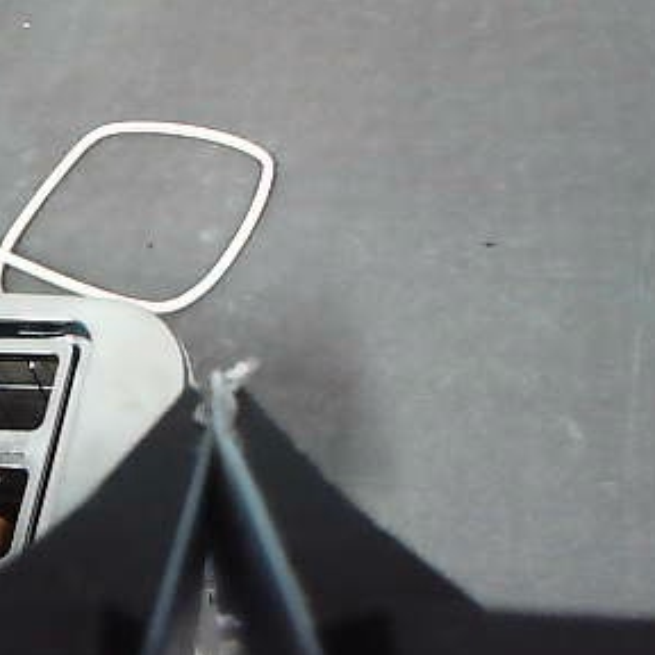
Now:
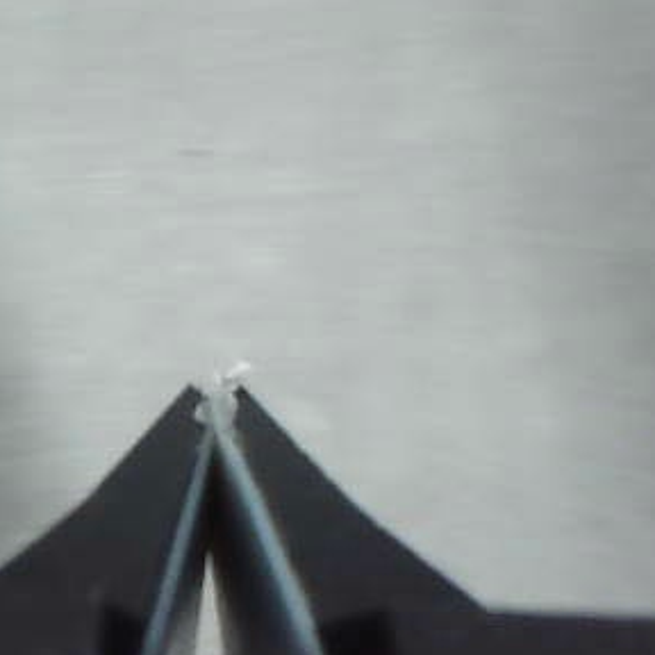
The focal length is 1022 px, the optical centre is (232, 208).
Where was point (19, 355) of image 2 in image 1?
[354, 361]
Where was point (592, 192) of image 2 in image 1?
out of view
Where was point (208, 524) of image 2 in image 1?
on the gripper
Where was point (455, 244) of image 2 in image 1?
out of view
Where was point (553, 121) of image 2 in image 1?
out of view
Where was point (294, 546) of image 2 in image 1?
on the gripper
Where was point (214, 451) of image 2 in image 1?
on the gripper
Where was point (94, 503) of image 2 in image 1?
on the gripper
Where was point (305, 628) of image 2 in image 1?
on the gripper
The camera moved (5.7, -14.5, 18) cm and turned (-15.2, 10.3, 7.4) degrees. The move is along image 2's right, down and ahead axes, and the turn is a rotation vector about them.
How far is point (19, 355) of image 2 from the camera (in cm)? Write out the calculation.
Match in image 1: (354, 361)
Lens distortion: small
Without the rotation = (354, 361) rotated by (15.2, -10.3, -7.4) degrees = (170, 83)
Parallax in y = 83 - 355 = -272 px
Pixels from centre = 83 - 208 = -125 px
Depth = (focal length · move down - pixels from centre · move ahead) / parallax = (1022 · (-14.5) - (-125) · 18) / (-272) = (-14819 - (-2250)) / (-272) = -12569 / (-272) = 46.2 cm
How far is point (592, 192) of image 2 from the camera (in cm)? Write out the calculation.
Match in image 1: out of view, so can't triangulate
Depth by eye ≈ 47.2 cm
